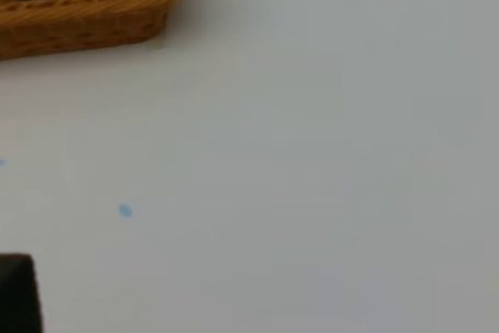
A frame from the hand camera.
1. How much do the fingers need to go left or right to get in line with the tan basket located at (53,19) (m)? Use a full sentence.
For the fingers to line up with the tan basket located at (53,19), the hand should shift 0.160 metres to the left.
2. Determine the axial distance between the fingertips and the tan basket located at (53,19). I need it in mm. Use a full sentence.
In the pointing direction, the distance still to close between the jaws and the tan basket located at (53,19) is 371 millimetres.
